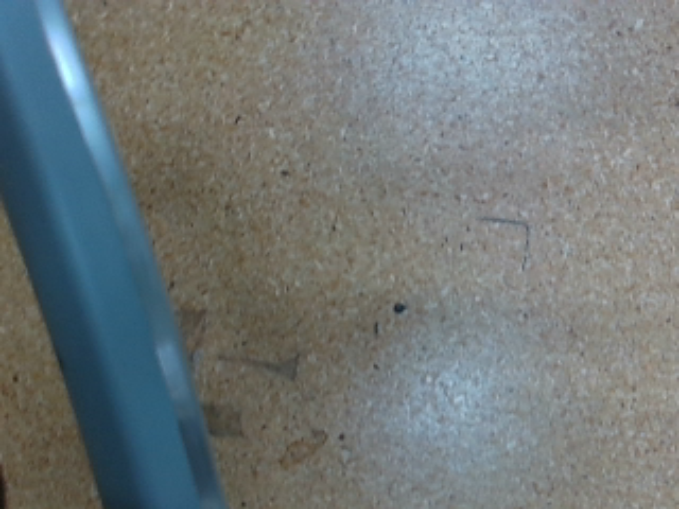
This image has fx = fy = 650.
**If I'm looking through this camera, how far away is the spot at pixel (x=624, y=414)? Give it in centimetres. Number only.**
22.0

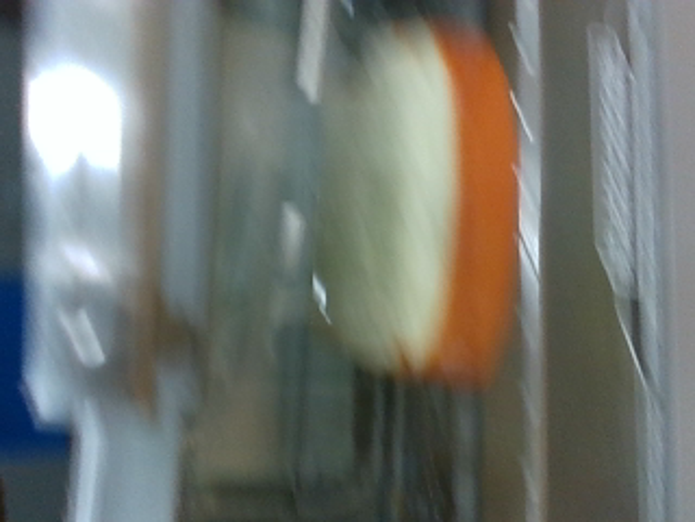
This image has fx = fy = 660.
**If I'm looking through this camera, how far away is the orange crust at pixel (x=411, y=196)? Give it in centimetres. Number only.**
20.3

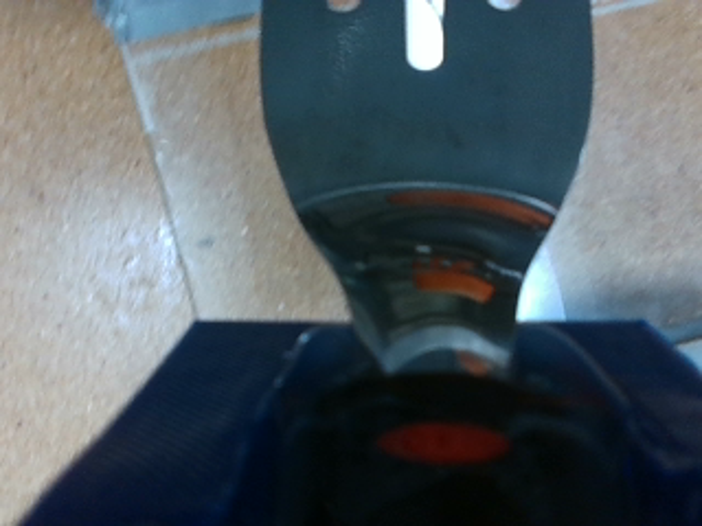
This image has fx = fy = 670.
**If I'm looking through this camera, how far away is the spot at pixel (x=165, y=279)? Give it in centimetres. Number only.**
27.0

